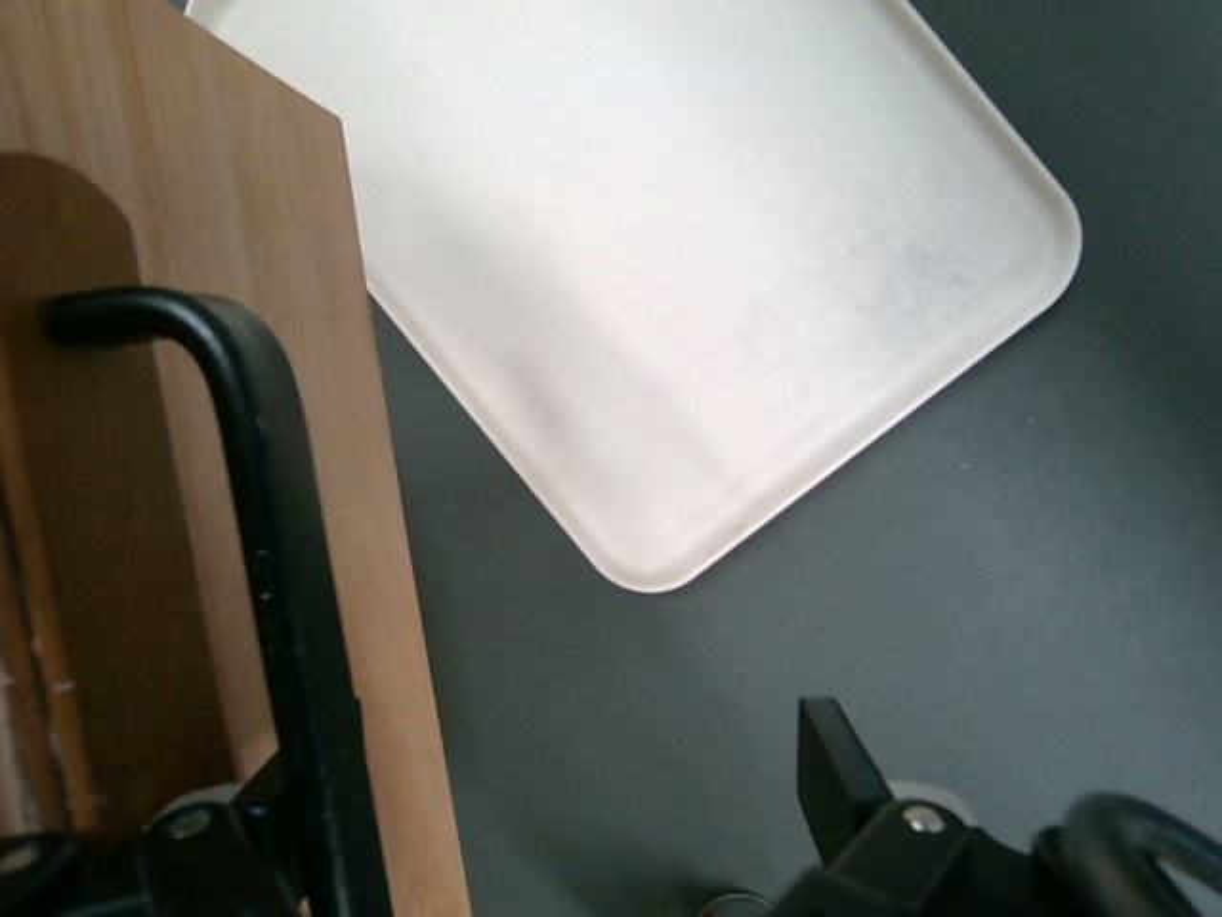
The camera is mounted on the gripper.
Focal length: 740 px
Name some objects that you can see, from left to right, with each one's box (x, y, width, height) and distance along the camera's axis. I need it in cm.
- wooden box with handle: [0, 0, 470, 917], 13.0 cm
- white plastic tray: [189, 0, 892, 592], 35.4 cm

